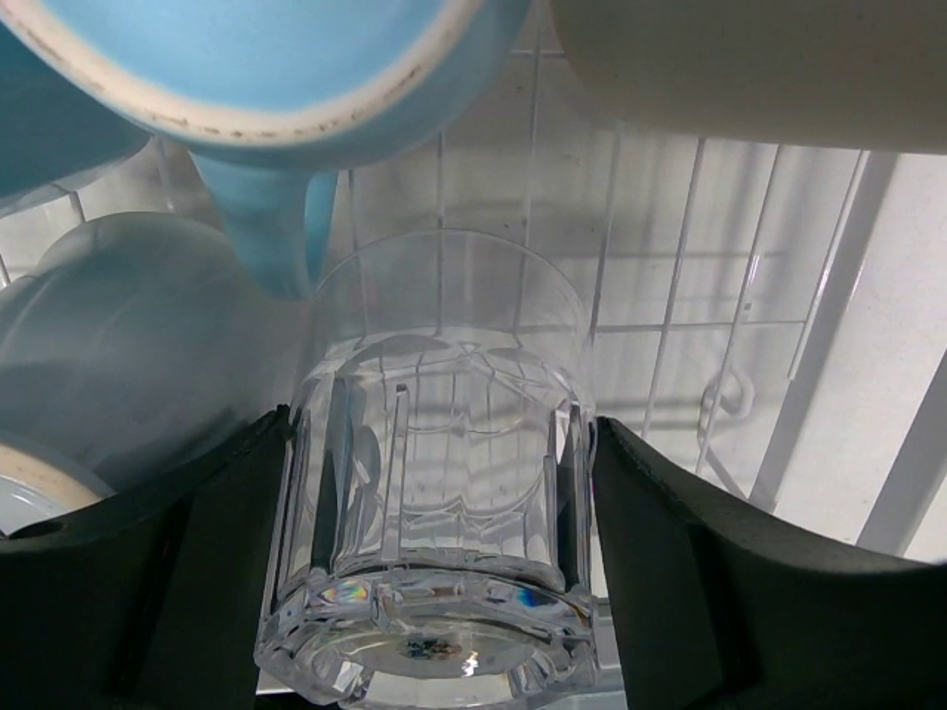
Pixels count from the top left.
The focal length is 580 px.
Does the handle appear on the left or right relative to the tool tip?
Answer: Left.
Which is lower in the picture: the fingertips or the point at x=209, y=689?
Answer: The point at x=209, y=689.
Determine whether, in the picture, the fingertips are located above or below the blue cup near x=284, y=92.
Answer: Below.
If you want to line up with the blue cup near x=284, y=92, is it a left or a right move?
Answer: Left.
